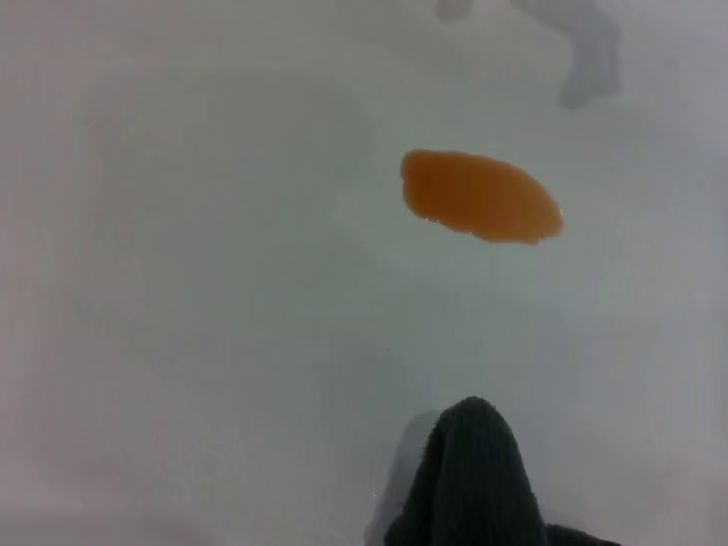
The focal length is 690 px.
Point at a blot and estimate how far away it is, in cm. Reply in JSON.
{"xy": [481, 197], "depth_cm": 27.3}
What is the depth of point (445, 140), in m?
0.28
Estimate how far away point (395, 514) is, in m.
0.20
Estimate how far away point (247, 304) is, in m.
0.22
